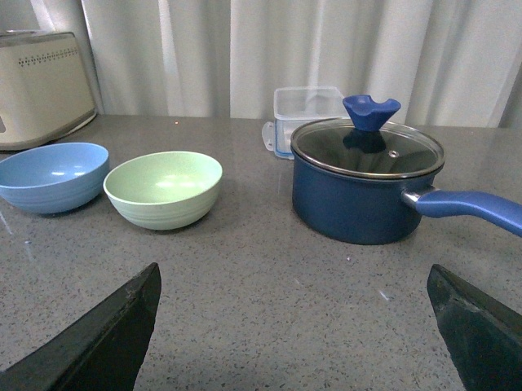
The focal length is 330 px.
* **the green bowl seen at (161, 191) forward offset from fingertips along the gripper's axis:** 302 mm
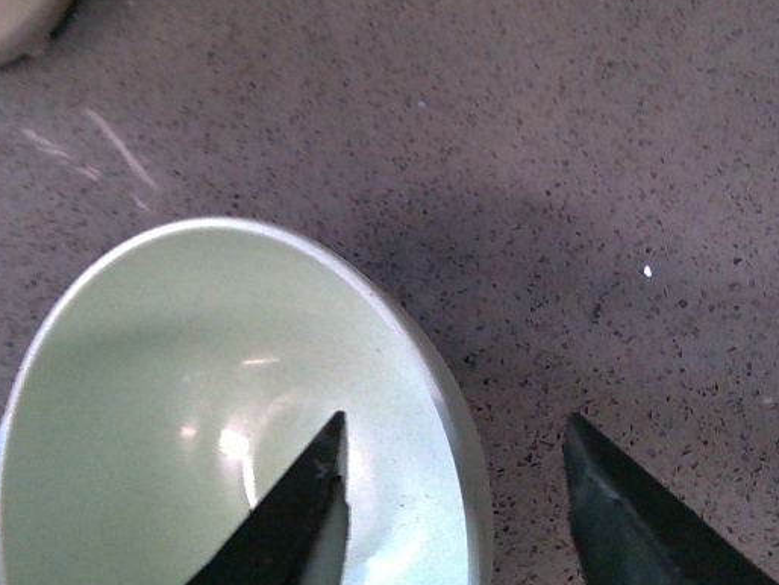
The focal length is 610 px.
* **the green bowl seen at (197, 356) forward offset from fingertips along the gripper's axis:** 72 mm
